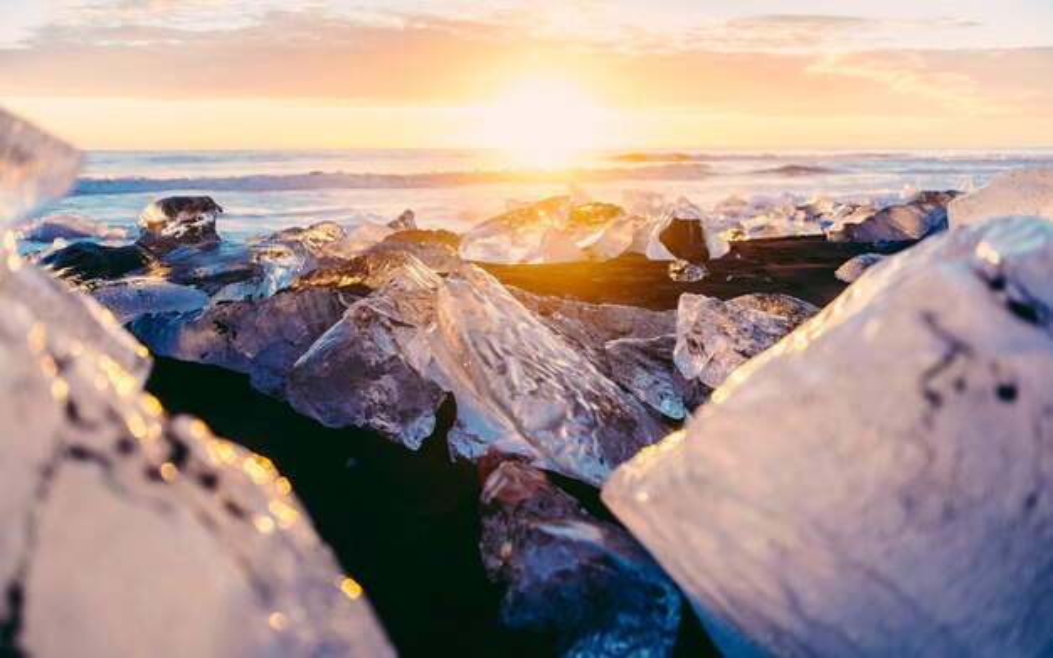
<question>How far is the translucent ice chunk at (534,381) from where the picture was taken (m)? A rough figure will do.</question>
<answer>2.6 m.</answer>
